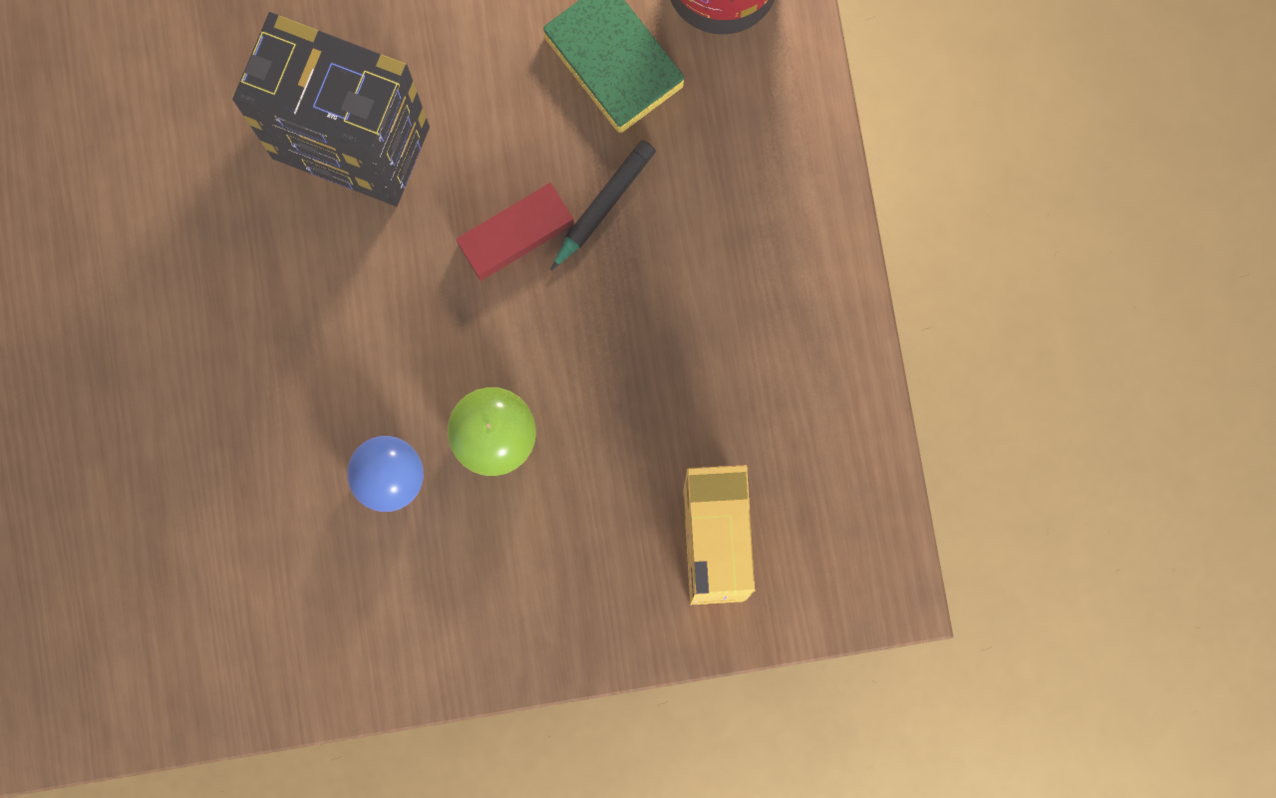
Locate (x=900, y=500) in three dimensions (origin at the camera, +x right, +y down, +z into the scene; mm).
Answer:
(199, 77, 1835)

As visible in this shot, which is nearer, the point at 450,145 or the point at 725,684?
the point at 450,145

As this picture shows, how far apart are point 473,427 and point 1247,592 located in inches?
44.16

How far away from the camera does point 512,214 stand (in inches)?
72.41

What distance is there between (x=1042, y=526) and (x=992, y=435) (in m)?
0.11

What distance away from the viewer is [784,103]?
187.4 centimetres

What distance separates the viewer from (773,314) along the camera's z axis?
1853 mm

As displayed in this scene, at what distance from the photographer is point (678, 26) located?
188.2 centimetres

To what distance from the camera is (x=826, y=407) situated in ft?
6.05

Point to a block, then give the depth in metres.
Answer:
(515, 231), 1.837 metres

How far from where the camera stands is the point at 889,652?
2569 millimetres

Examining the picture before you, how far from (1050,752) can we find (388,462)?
3.420 feet

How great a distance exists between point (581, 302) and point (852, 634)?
326 mm

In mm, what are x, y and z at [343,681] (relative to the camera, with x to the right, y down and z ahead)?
(-221, 212, 1818)

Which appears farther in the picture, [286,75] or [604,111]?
[604,111]

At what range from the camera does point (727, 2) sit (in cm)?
179.6

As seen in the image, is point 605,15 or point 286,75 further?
point 605,15

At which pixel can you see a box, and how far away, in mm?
(333, 109), 1684 mm

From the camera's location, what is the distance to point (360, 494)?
1791 millimetres
